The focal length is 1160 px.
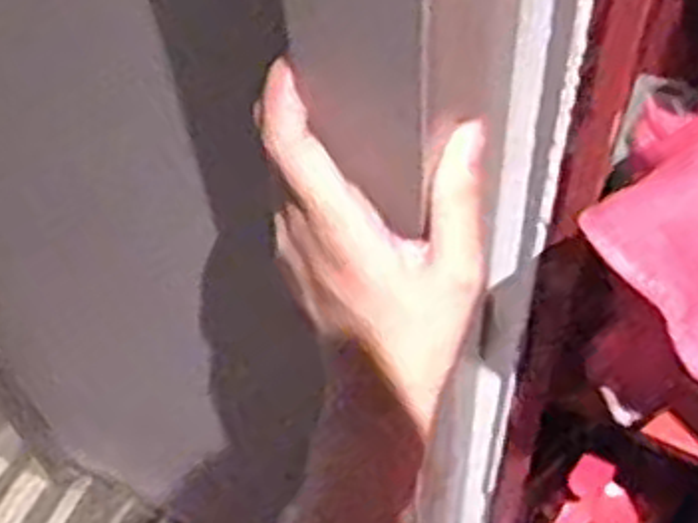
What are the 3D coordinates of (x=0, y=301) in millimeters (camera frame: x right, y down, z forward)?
(-407, 47, 1377)

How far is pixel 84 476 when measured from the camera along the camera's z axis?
5.077ft

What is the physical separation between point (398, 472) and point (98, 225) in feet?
3.094

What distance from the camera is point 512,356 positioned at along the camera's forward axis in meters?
0.648

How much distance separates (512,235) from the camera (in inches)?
22.52

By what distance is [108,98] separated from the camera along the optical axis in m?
1.192

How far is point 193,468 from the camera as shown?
147.0cm

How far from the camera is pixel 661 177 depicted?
1.353 ft

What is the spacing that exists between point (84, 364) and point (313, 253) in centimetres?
106.8

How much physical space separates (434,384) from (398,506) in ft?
0.150

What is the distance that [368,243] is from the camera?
39.8 centimetres

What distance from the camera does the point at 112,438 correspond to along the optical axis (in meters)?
1.479

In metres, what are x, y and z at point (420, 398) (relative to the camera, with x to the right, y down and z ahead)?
(0.026, 0.049, 0.413)

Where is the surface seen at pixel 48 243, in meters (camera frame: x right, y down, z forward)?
(-0.338, -0.020, 1.326)

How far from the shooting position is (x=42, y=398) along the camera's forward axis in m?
1.452
